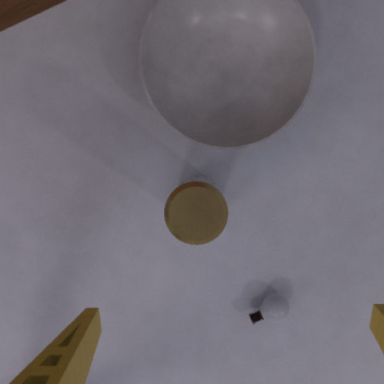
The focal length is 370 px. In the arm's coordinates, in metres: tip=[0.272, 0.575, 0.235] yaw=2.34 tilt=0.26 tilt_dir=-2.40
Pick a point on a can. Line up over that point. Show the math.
Can: pixel (196, 211)
Spot straight below the gripper: (215, 224)
Gap right in the image ≈ -0.014 m
Gap up in the image ≈ 0.011 m
Image right, in the arm's axes = (cos(yaw), sin(yaw)) = (cos(2.34), sin(2.34)) = (-0.696, 0.718)
Image up, in the arm's axes = (-sin(yaw), cos(yaw)) = (-0.718, -0.696)
Move = gap right × image right + gap up × image up = -0.014 × (-0.696, 0.718) + 0.011 × (-0.718, -0.696) = (0.002, -0.018) m
Goal = tip + move = (0.272, 0.575) + (0.002, -0.018) = (0.274, 0.557) m
Distance to move = √(0.002² + (-0.018)²) = 0.018 m
Lined up before the move (within 0.02 m)? 0.018 < 0.02, so yes
